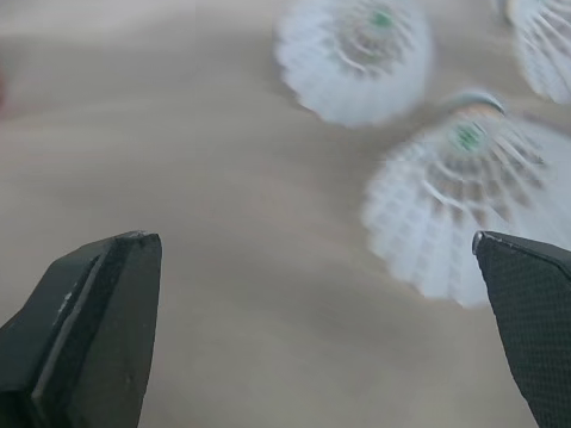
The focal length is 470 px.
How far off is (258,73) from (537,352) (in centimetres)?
17.7

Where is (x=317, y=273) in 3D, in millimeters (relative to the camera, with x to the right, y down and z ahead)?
(10, 19, 150)

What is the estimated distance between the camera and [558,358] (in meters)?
0.075

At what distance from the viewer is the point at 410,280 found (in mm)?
146

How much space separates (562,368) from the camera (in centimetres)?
7.4

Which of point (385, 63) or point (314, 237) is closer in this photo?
point (314, 237)

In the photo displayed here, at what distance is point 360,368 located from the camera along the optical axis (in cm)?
12.4

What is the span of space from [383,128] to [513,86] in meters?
0.057

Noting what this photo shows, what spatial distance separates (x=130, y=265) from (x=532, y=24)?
182 millimetres

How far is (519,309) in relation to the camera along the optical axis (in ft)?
0.285

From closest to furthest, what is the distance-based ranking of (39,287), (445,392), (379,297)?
(39,287) → (445,392) → (379,297)

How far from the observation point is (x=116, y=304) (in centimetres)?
7.0

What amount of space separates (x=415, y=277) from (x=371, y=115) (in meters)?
0.078

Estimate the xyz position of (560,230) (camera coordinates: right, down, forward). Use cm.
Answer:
(8.5, 0.5, 14.6)

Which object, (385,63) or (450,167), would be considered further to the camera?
(385,63)

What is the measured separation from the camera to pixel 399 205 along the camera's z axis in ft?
0.537

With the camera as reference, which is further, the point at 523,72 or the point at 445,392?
the point at 523,72

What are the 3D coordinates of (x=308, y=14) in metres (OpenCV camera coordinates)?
(0.011, -0.096, 0.221)

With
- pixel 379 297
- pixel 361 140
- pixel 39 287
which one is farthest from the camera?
pixel 361 140

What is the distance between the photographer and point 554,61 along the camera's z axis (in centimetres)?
17.9

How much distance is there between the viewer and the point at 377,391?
0.117 metres

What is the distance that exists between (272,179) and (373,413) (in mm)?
94

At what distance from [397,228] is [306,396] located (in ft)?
0.218
